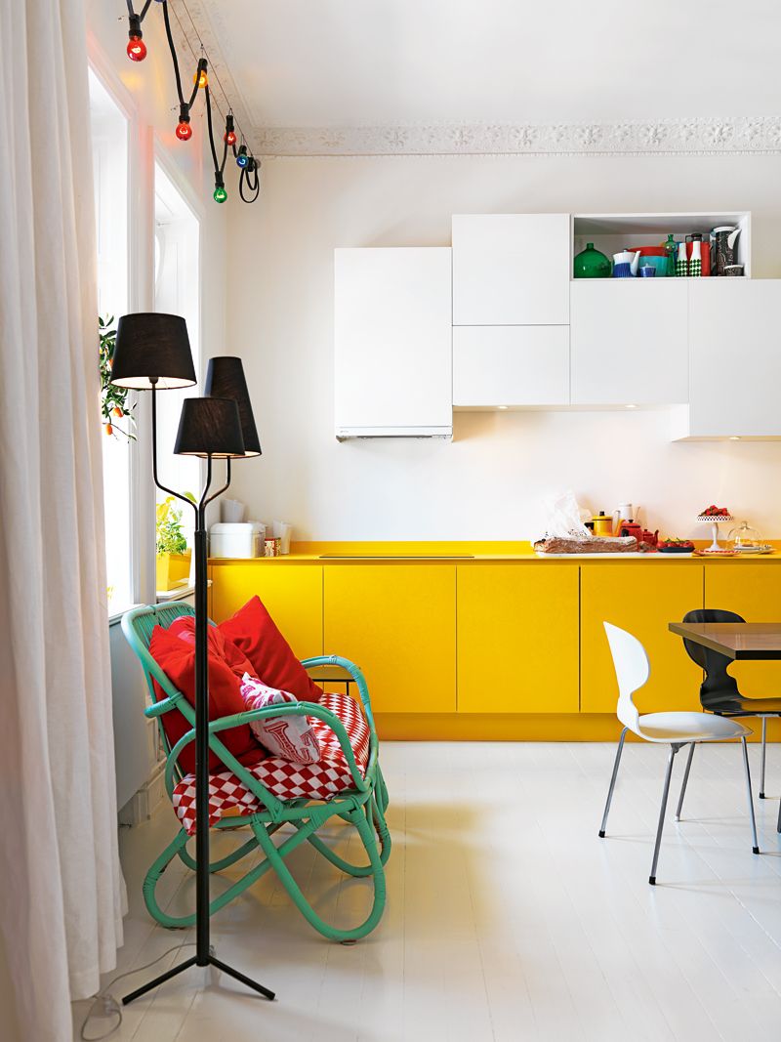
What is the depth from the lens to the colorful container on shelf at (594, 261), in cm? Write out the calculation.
Edges: (573, 262), (611, 262)
Real span across the line of sight: about 20.7 cm
Span in pixels = 611 - 573 = 38 px
Focal length: about 860 px
Depth = focal length * real span / span in pixels = 860 * 20.7 / 38 = 468.5 cm
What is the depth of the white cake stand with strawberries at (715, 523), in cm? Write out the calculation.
Edges: (715, 505), (715, 553)
Real span across the line of sight: about 26.4 cm
Span in pixels = 553 - 505 = 48 px
Depth = focal length * real span / span in pixels = 860 * 26.4 / 48 = 473.0 cm
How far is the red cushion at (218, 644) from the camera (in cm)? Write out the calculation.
Edges: (172, 622), (255, 673)
Real span across the line of sight: about 31.0 cm
Span in pixels = sqrt((255 - 172)^2 + (673 - 622)^2) = 97 px
Depth = focal length * real span / span in pixels = 860 * 31.0 / 97 = 274.8 cm
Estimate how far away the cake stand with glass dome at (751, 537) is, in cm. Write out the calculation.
Edges: (732, 547), (773, 547)
Real span across the line of sight: about 22.9 cm
Span in pixels = 773 - 732 = 41 px
Depth = focal length * real span / span in pixels = 860 * 22.9 / 41 = 480.3 cm
